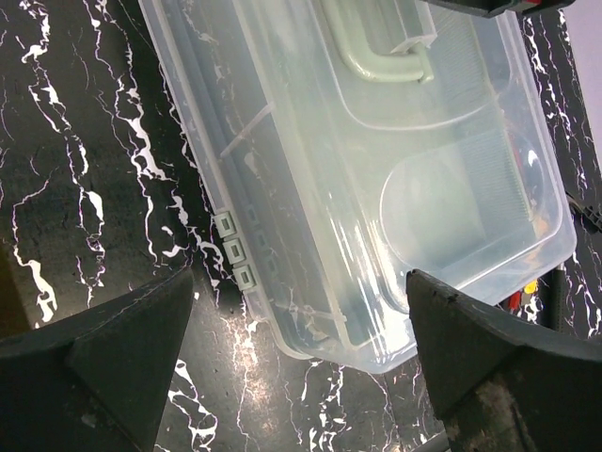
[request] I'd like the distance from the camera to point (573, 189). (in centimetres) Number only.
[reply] 59.2
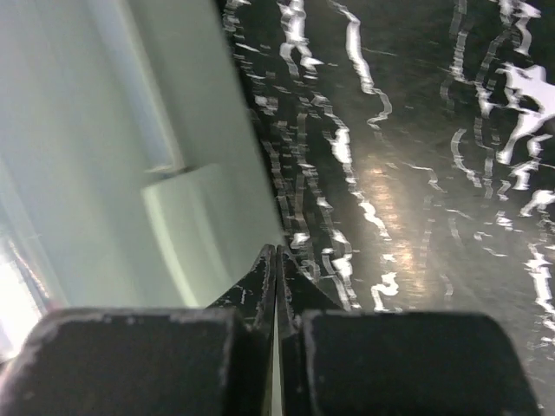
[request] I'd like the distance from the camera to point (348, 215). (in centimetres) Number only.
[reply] 29.1
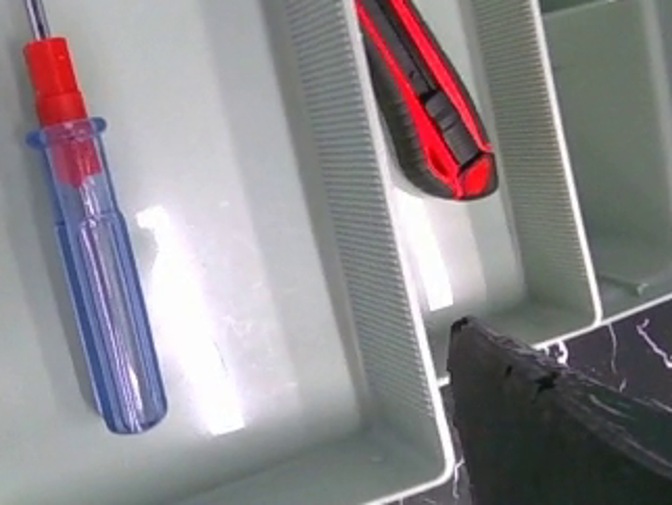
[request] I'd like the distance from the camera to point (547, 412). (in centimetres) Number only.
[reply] 10.8
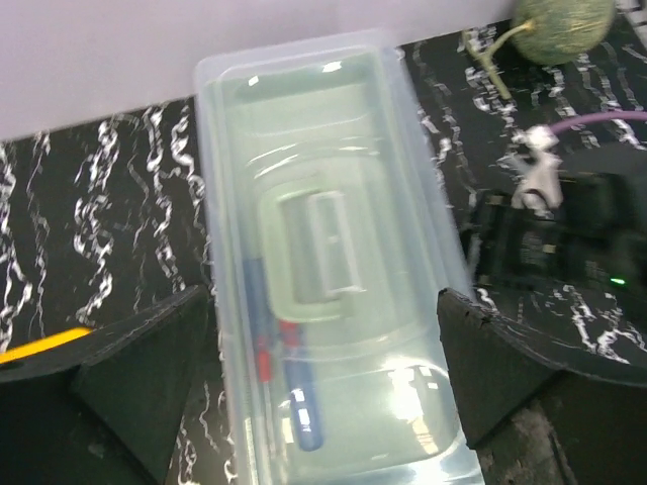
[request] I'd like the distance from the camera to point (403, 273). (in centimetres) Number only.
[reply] 37.5
